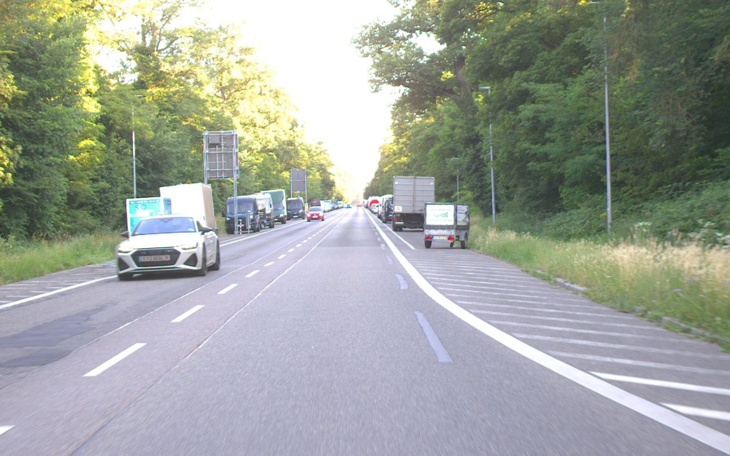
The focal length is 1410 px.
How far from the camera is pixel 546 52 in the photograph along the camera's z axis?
6874 centimetres

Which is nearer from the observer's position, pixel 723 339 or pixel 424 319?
pixel 723 339

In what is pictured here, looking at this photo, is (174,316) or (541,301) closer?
(174,316)

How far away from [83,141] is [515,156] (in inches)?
990

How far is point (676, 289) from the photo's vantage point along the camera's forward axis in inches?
785

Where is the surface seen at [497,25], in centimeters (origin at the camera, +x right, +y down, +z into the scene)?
(668, -1011, 7114)

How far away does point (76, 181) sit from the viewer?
61.1 metres

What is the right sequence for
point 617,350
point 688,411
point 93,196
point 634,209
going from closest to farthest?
point 688,411, point 617,350, point 634,209, point 93,196

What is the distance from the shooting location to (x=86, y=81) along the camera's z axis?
64.0 meters

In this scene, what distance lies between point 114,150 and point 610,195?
83.1 ft

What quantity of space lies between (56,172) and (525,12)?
23.4 m

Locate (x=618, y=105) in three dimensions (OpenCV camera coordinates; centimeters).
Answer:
(1026, -496, 5727)

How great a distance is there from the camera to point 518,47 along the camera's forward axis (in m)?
65.4

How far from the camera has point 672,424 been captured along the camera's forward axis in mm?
9924

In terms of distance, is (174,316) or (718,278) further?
(174,316)

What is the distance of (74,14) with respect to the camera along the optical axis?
69.3 m

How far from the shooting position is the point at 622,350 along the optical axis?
14892 mm

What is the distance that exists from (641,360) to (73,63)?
165 feet

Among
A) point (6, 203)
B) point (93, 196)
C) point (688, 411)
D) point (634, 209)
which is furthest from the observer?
point (93, 196)

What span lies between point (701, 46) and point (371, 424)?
36.1 meters

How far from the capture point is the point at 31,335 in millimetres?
17578

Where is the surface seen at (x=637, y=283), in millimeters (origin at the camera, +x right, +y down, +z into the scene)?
(4228, 860, 21958)

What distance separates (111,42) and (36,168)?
714 inches
